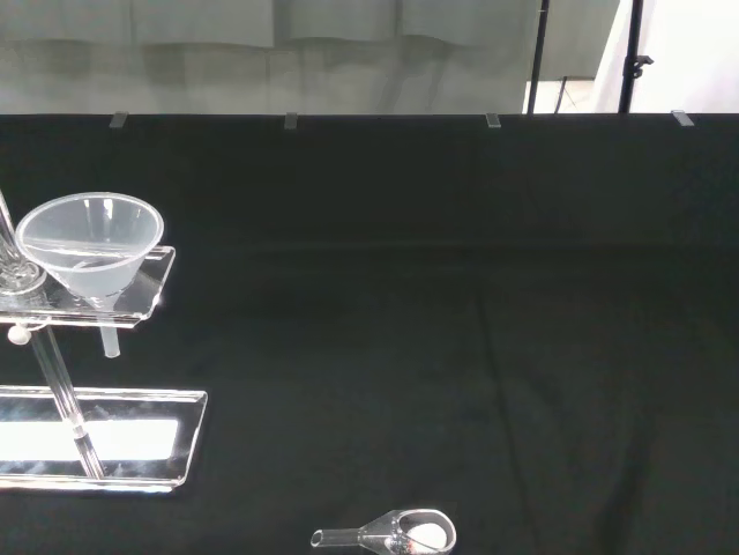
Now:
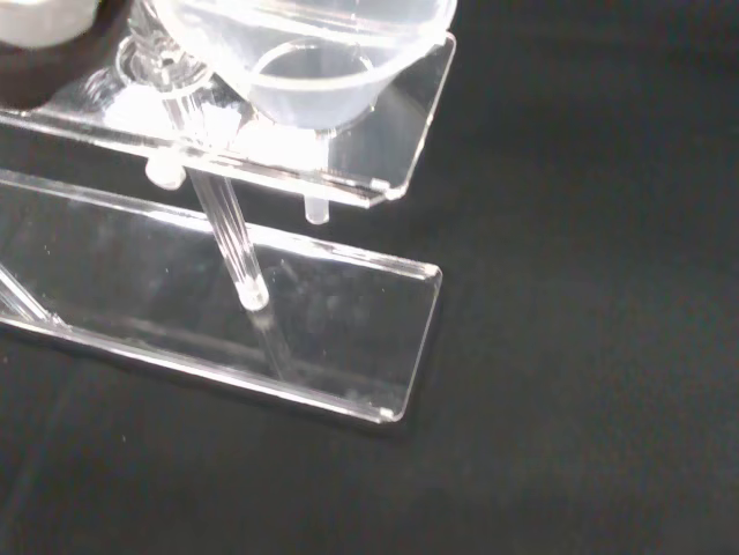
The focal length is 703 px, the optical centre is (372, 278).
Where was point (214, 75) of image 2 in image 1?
[47, 276]
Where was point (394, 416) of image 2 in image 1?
[179, 484]
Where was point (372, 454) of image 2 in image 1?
[165, 510]
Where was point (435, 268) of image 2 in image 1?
[203, 393]
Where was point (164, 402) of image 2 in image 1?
[16, 507]
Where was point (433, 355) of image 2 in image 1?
[204, 444]
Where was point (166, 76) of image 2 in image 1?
[18, 284]
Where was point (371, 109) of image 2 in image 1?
[131, 283]
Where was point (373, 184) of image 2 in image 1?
[134, 315]
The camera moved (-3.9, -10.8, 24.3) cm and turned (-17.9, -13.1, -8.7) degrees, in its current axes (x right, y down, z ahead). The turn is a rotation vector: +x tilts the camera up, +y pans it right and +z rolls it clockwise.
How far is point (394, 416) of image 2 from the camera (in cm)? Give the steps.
Same point in image 1: (179, 484)
Lens distortion: small
With the camera's turn undone = (179, 484) rotated by (17.9, 13.1, 8.7) degrees = (338, 238)
Shift in y = 238 - 416 = -178 px
Pixels from centre = 238 - 278 = -40 px
Depth = (focal length * move down - pixels from centre * move ahead) / shift = (703 * (-10.8) - (-40) * 24.3) / (-178) = (-7592.4 - (-972)) / (-178) = -6620.4 / (-178) = 37.2 cm
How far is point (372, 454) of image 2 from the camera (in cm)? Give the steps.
Same point in image 1: (165, 510)
Lens distortion: small
With the camera's turn undone = (165, 510) rotated by (17.9, 13.1, 8.7) degrees = (324, 259)
Shift in y = 259 - 454 = -195 px
Pixels from centre = 259 - 278 = -19 px
Depth = (focal length * move down - pixels from centre * move ahead) / shift = (703 * (-10.8) - (-19) * 24.3) / (-195) = (-7592.4 - (-461.7)) / (-195) = -7130.7 / (-195) = 36.6 cm
